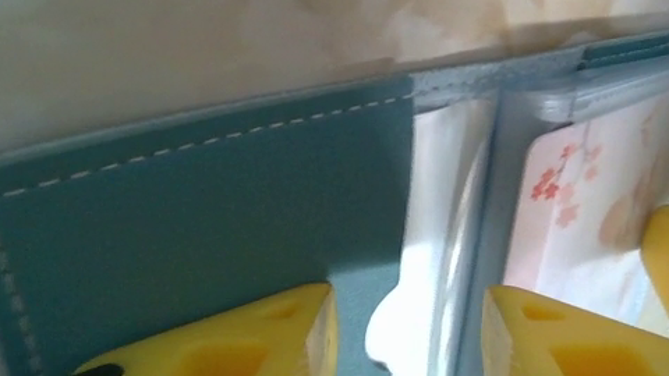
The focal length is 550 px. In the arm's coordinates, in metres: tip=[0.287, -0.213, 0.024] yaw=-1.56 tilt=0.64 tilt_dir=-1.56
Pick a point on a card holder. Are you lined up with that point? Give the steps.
Card holder: at (374, 185)
Going straight down, the gripper lands at: (385, 284)
Error right in the picture ~ -0.002 m
Error up in the picture ~ 0.022 m
Picture right, in the arm's axes = (cos(yaw), sin(yaw)) = (cos(-1.56), sin(-1.56)) = (0.011, -1.000)
Picture up, in the arm's axes = (-sin(yaw), cos(yaw)) = (1.000, 0.011)
Move = error right * picture right + error up * picture up = -0.002 * (0.011, -1.000) + 0.022 * (1.000, 0.011) = (0.022, 0.002) m
Target = tip + move = (0.287, -0.213) + (0.022, 0.002) = (0.309, -0.211) m
Length of the move = sqrt(0.022**2 + 0.002**2) = 0.022 m
Lined up (within 0.02 m)? 0.022 >= 0.02, so no
